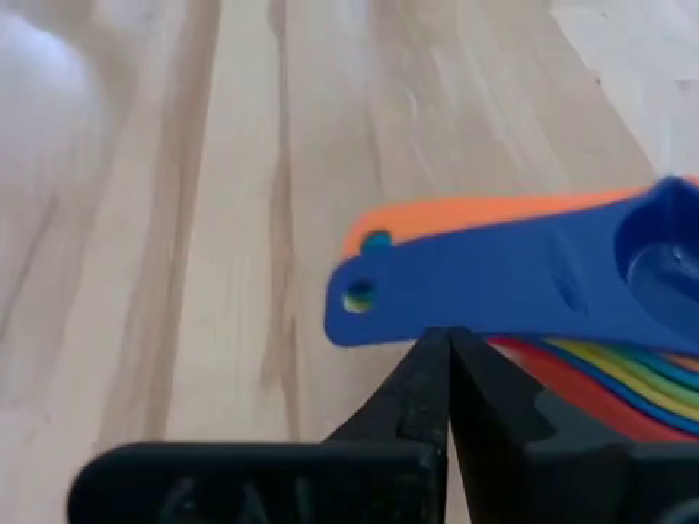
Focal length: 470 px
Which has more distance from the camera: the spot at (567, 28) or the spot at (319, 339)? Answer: The spot at (567, 28).
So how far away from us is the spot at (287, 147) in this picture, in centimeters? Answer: Approximately 26.1 centimetres.
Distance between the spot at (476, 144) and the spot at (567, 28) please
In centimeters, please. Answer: My estimate is 14.3 centimetres.
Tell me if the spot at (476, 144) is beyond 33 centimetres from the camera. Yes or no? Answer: no
